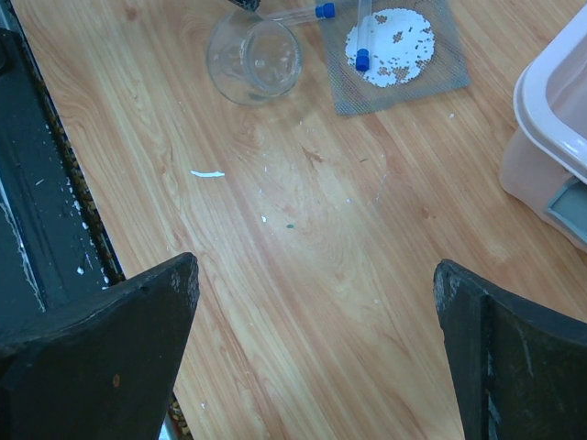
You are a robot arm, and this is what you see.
Query: If a crop mistakenly cut the white disc @ [401, 43] out of the photo, which half was removed, right or left?
Result: right
Query: From the wrist camera's view, which side of the white disc @ [401, 43] faces away from the gripper: left or right?
Result: right
